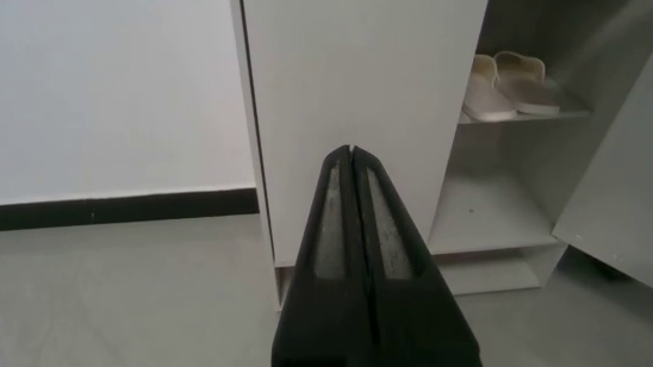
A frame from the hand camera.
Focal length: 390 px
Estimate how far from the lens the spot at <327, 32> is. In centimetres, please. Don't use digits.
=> Thirty-six centimetres.
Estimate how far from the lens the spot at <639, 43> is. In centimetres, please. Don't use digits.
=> Forty-seven centimetres.
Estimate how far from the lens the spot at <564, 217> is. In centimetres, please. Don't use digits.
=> Sixty centimetres.
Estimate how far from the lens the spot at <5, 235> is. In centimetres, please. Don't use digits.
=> Seventy-nine centimetres.
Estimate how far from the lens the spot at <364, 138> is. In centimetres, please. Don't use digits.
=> Forty-five centimetres.
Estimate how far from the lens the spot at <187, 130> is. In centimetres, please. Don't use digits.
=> Seventy-one centimetres.
